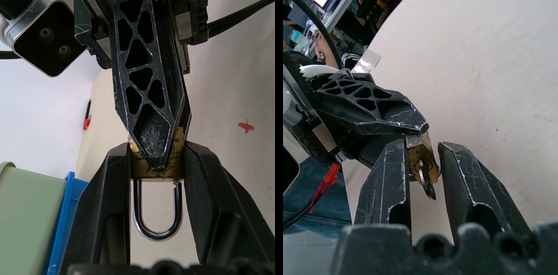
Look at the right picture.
The image puts the surface at column 528, row 165 at a depth of 15.1 centimetres.
The vector from the surface at column 453, row 42 to the surface at column 415, row 52 has a length of 8.3 centimetres.
The key at pixel column 425, row 174 and the surface at column 435, row 118 are 14.1 centimetres apart.
The surface at column 453, row 42 lies at roughly 28.5 centimetres from the camera.
The straight-line distance between the surface at column 439, row 24 and the surface at column 469, row 194 is 32.9 centimetres.
From the lens, the key at pixel column 425, row 174 is about 10.1 centimetres away.
The surface at column 515, row 100 sits 18.0 centimetres from the camera.
